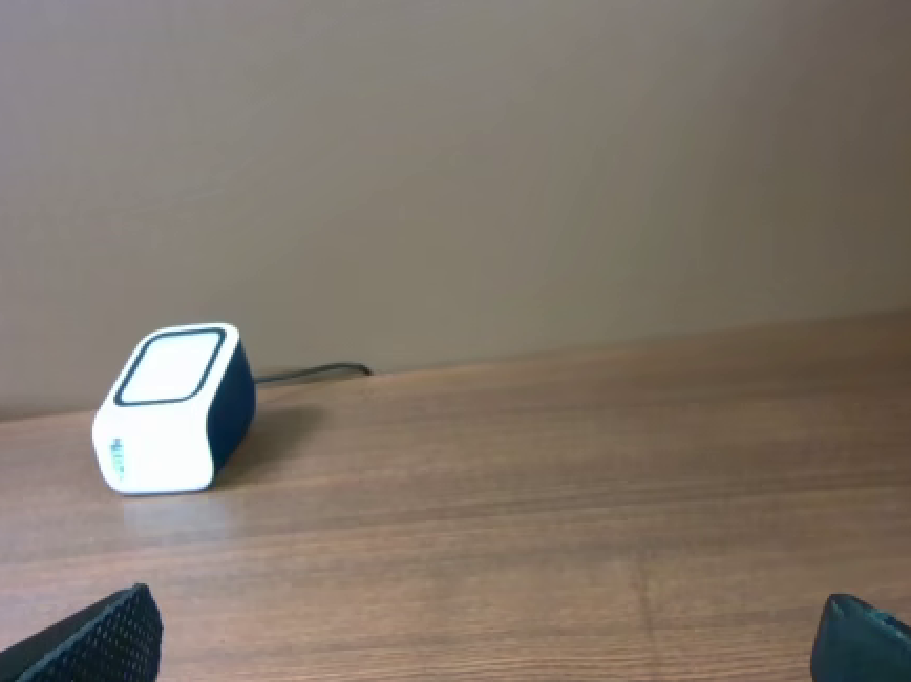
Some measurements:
Prompt: How far ahead of your fingertips is the white barcode scanner, counting only the way the gripper faces?
(A) 0.35 m (B) 0.25 m (C) 0.50 m
Response: A

Prompt: Compared with the jaws, is the white barcode scanner on the left or the right?
(A) left (B) right
Response: A

